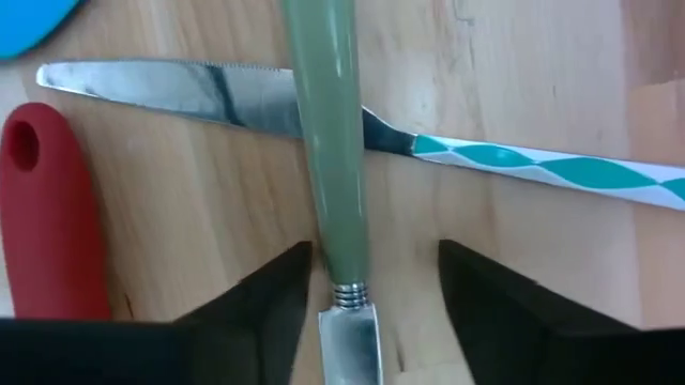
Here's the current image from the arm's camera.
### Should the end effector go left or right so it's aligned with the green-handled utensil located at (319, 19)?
Left.

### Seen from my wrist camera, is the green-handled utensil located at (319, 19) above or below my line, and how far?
Up 6 cm.

